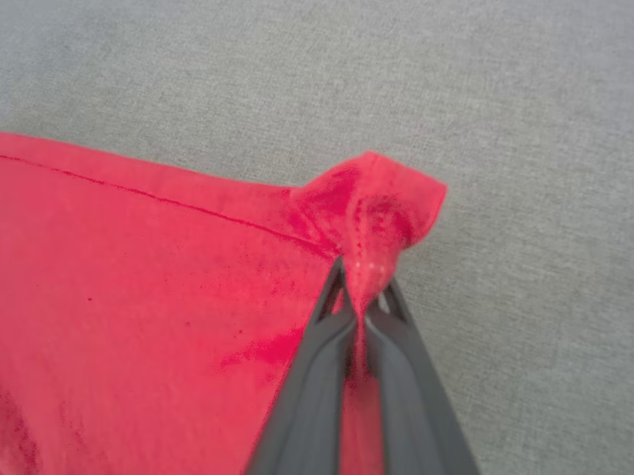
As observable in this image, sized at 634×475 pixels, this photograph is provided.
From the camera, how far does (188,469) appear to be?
0.587 ft

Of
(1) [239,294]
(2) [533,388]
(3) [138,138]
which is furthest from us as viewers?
(3) [138,138]

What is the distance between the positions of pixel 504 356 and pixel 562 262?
5.5cm

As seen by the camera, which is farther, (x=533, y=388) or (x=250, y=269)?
(x=250, y=269)

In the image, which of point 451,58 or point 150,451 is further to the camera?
point 451,58

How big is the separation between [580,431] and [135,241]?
24.9 centimetres

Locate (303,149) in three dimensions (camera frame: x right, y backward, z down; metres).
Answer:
(-0.008, -0.230, -0.053)

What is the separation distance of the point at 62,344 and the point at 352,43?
0.26 meters

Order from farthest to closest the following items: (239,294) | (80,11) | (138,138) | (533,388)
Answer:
(80,11) > (138,138) > (239,294) > (533,388)

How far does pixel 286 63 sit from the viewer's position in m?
0.26

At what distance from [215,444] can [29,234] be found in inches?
7.14

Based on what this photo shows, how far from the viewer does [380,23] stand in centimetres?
25.3

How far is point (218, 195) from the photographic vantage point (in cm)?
22.2

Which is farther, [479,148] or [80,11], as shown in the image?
[80,11]

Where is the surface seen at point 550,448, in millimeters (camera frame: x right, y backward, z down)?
(104, -154, 94)

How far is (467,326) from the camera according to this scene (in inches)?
6.92

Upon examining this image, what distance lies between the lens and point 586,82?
0.662ft

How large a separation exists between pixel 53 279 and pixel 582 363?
0.954 ft

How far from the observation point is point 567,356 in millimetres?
161

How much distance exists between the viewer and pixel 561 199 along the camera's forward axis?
0.598ft

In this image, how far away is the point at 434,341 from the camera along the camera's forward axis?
17.7 centimetres

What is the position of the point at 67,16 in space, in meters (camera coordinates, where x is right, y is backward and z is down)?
(-0.218, -0.343, -0.193)

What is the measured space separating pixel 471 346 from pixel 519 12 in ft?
0.71
